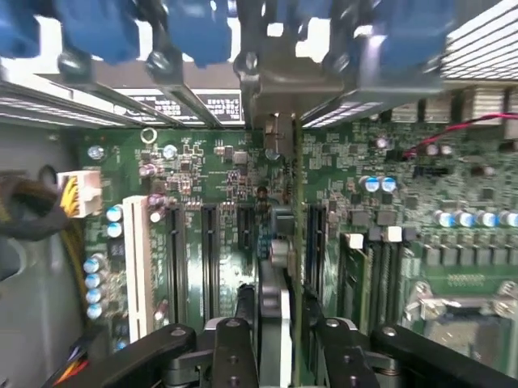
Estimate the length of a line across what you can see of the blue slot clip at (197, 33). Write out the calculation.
Actual size ≈ 1.2 cm
Edges: (170, 33), (231, 33)
Size in pixels = 231 − 170 = 61 px
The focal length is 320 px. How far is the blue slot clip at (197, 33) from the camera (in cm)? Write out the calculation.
Depth = focal length × actual size ÷ size in pixels = 320 × 1.2 ÷ 61 = 6.3 cm
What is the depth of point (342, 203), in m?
0.187
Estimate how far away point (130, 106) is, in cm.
10.9
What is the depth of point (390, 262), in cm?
19.0
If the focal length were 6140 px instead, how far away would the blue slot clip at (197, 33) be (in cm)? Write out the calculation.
Depth = focal length × actual size ÷ size in pixels = 6140 × 1.2 ÷ 61 = 120.8 cm
